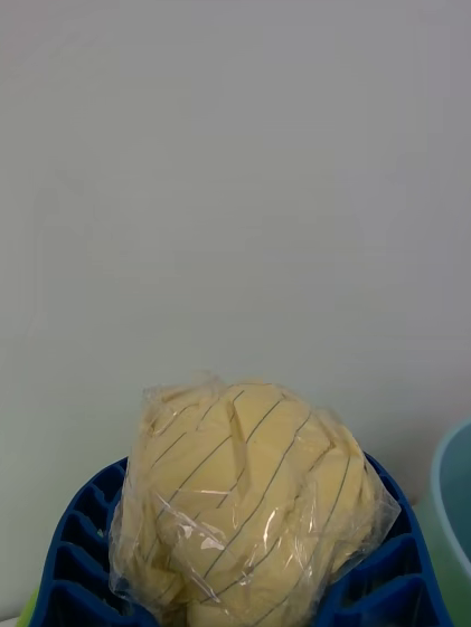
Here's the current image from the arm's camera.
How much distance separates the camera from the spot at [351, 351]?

Roughly 332 millimeters from the viewpoint.

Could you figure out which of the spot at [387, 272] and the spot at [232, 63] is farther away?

The spot at [387, 272] is farther.

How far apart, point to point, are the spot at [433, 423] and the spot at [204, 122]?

Somewhere around 323 millimeters.

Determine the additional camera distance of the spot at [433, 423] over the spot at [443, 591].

178 millimeters.

